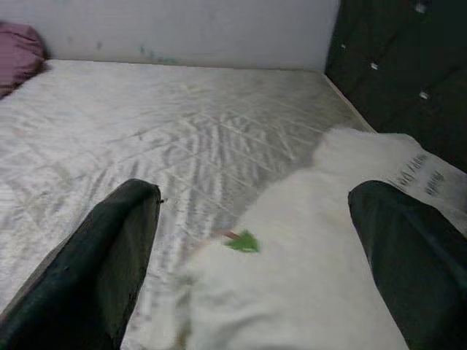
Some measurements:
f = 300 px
What's the z-distance of the small green scrap from the camera, in inches?
Roughly 15.6 inches
What gripper opening do I need for the small green scrap, in inches?
Roughly 1.6 inches
